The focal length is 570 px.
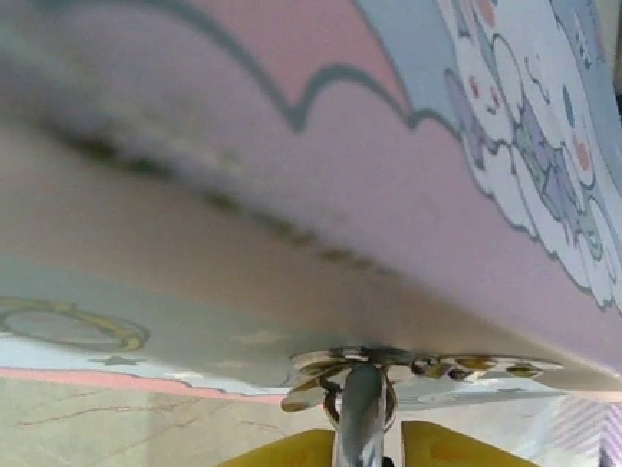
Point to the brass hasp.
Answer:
(407, 365)

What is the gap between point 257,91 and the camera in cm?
4.0

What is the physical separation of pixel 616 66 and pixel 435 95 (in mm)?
472

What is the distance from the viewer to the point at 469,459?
75mm

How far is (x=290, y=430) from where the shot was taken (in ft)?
0.623

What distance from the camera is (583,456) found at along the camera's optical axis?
1.602 feet

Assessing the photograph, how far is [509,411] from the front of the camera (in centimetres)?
33.7

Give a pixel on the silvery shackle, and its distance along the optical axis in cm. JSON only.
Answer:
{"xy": [361, 421], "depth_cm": 6.2}

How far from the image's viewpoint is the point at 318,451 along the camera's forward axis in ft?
0.260

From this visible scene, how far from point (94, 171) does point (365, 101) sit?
0.023 meters

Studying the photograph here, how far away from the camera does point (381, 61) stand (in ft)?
0.168

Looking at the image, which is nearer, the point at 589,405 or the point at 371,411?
the point at 371,411

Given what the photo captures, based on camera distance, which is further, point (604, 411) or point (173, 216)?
point (604, 411)

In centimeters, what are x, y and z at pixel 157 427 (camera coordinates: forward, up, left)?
(15.1, -5.1, 4.0)

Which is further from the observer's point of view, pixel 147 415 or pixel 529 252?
pixel 147 415

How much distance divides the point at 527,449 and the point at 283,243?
38.7 centimetres

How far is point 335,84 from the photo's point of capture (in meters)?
0.046

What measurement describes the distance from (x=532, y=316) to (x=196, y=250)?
1.65 inches

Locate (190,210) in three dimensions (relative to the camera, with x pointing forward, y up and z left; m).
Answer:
(0.040, 0.002, 0.008)
